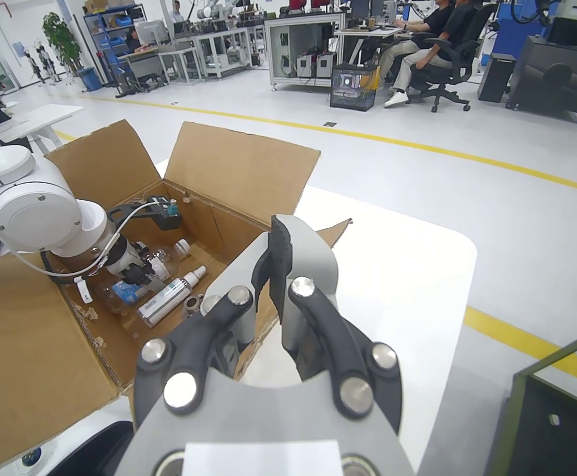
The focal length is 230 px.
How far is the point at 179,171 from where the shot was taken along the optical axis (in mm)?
423

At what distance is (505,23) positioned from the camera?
106.97 inches

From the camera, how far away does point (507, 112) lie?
233.7 centimetres

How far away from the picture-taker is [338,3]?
8.729ft

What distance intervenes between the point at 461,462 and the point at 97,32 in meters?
6.915

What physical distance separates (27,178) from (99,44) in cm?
615.9

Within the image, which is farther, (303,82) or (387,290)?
(303,82)

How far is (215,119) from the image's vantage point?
277.4 centimetres

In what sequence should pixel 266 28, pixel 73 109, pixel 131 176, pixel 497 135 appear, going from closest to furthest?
pixel 131 176 → pixel 73 109 → pixel 497 135 → pixel 266 28

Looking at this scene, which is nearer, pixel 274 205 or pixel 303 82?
pixel 274 205

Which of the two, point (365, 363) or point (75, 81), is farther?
point (75, 81)

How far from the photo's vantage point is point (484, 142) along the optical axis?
6.383 feet

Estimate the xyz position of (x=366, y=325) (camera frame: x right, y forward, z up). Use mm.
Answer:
(124, 380, -141)

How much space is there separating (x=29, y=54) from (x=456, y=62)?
7.594m

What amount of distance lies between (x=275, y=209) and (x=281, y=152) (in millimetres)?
83

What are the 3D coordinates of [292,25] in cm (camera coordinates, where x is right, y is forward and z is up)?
(5.3, 285.6, 275.0)

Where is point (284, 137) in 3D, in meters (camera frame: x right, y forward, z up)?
(-0.050, 2.269, 0.987)

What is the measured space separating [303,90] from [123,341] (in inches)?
146.27

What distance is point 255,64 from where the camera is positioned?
4.518m

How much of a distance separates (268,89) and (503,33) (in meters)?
3.293

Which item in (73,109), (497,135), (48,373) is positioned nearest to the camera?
(48,373)

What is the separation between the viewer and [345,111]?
258.9 centimetres

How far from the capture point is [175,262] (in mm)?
487
